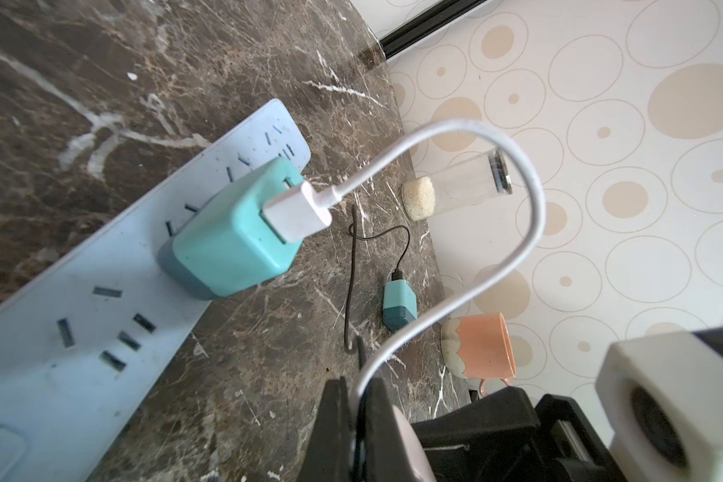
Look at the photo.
Q: Would a gripper moving from the blue power strip to the USB plug need to go leftward in the frame?
A: No
Q: Suppose the image is rotated so its left edge becomes the top edge. Would the USB plug be below or above the orange cup?
A: Above
Q: Taking x as the pixel column, increasing rightward, which object would argmax over x return: the orange cup or the blue power strip?
A: The orange cup
Q: If the only one of the USB plug and the orange cup left unmoved is the one nearest the lens, is the USB plug left unmoved?
A: Yes
